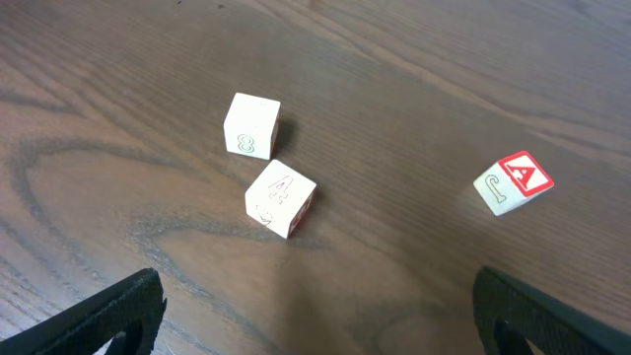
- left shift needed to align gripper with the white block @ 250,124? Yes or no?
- yes
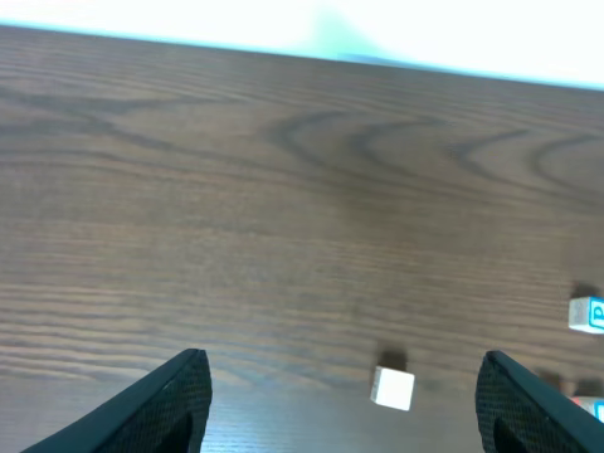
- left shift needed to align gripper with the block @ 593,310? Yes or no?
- no
